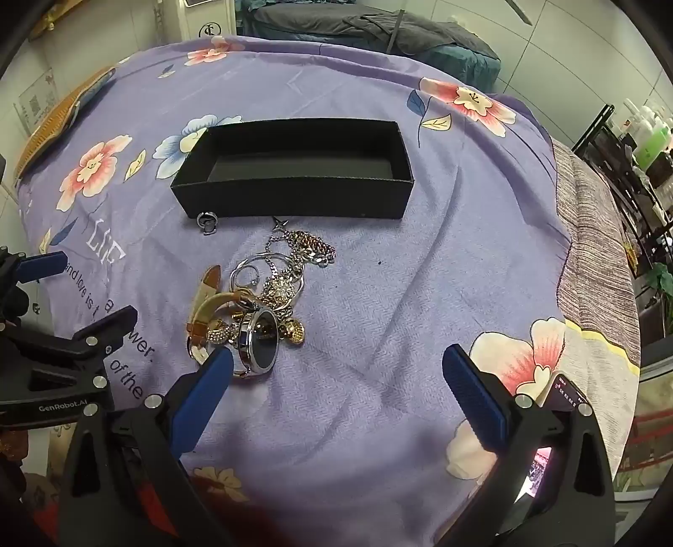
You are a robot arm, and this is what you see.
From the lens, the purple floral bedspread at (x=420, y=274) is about 18 cm away.
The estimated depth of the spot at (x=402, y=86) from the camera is 31 cm.
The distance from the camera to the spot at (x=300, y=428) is 13 cm.
